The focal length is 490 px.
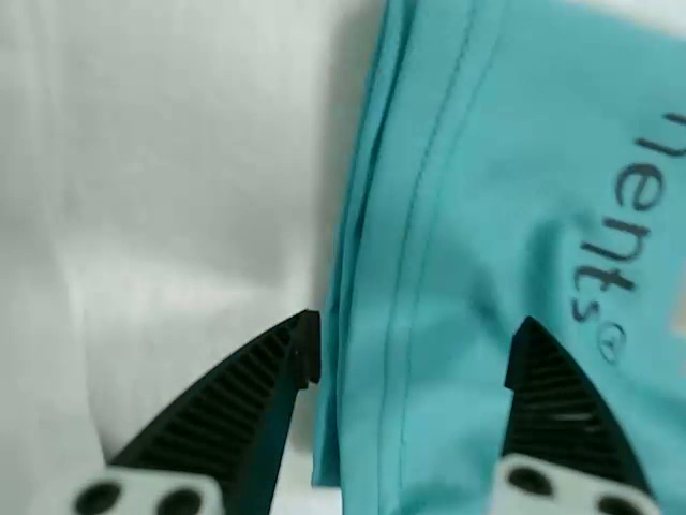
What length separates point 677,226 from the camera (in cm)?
12.4

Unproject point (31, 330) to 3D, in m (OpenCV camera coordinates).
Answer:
(-0.085, 0.023, 0.139)

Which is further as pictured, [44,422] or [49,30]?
[44,422]

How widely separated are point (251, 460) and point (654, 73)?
12.2 cm

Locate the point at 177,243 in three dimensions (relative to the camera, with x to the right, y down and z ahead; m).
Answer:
(-0.040, -0.002, 0.127)

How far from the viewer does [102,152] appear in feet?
0.376

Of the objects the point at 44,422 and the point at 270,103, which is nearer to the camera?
the point at 270,103

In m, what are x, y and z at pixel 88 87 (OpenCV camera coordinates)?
(-0.053, -0.036, 0.108)

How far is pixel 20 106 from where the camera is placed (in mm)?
110

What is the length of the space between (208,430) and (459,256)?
7.3cm

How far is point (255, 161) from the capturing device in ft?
0.385

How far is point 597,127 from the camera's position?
119 mm

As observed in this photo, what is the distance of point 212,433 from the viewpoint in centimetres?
8.8

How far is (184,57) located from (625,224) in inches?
4.48

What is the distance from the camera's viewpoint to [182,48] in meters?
0.105

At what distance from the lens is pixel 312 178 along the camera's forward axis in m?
0.120

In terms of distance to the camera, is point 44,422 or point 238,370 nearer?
point 238,370

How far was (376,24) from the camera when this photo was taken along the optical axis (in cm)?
10.4

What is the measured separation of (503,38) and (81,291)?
12.3 cm

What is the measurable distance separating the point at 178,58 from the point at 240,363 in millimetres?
67

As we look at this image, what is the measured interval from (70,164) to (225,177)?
0.036 m
